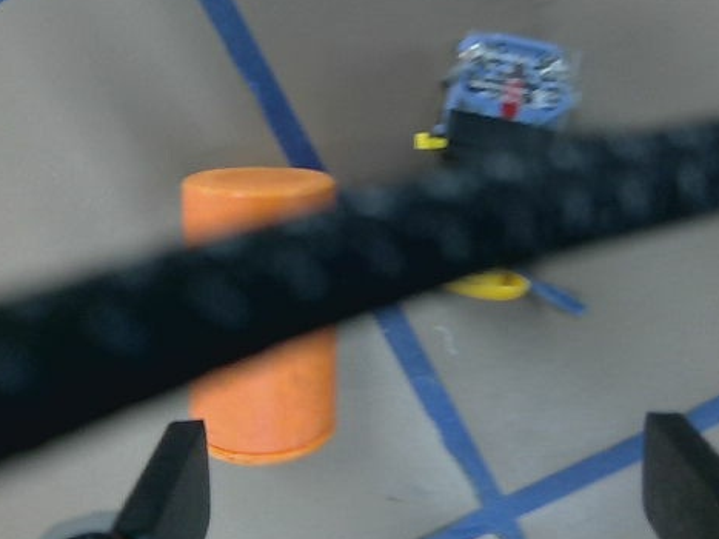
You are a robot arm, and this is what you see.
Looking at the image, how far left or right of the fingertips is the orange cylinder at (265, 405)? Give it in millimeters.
left: 41

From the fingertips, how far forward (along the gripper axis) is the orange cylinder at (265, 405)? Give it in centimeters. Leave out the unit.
4.1

